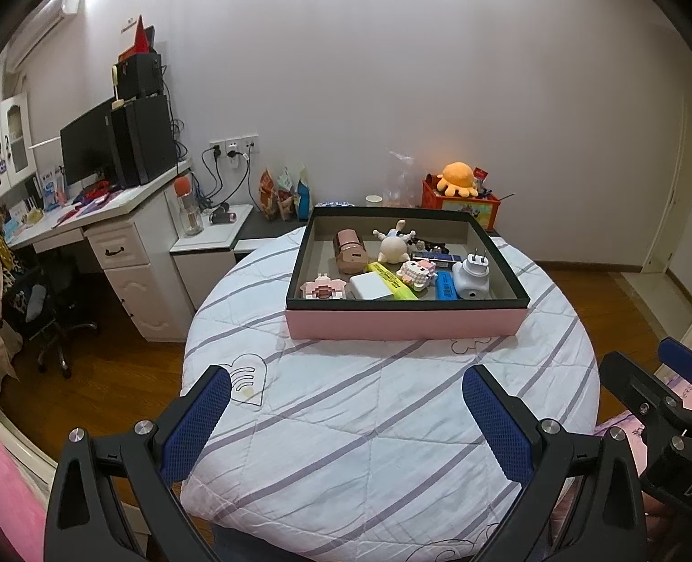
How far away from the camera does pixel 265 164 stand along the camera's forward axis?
1.211 metres

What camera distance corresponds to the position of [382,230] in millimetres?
482

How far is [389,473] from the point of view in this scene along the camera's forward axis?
193 millimetres

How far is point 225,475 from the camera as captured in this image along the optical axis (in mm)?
185

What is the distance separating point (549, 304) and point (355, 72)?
3.766ft

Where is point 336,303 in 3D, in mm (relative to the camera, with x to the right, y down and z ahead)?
(-9, 23, 285)

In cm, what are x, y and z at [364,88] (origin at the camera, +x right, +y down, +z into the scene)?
(8.1, -83.8, 100.6)

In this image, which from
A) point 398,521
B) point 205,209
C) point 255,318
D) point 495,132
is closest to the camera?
point 398,521

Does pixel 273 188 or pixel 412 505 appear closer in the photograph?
pixel 412 505

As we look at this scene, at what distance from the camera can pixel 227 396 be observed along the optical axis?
0.333 ft

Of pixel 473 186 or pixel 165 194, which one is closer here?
pixel 165 194

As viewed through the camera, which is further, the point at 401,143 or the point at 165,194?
the point at 401,143

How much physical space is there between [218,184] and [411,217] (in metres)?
1.140

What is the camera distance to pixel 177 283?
109.8cm

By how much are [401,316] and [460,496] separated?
191 millimetres

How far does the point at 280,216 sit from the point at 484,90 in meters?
1.172

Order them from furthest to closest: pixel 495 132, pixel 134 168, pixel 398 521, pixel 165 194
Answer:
pixel 495 132, pixel 165 194, pixel 134 168, pixel 398 521

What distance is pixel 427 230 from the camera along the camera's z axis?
477 millimetres

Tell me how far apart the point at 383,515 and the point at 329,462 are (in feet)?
0.220

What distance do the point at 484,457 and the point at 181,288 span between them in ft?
4.261

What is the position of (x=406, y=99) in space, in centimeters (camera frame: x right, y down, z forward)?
(26.7, -80.9, 103.0)

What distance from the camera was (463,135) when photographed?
1.121m

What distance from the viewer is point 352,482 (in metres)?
0.187
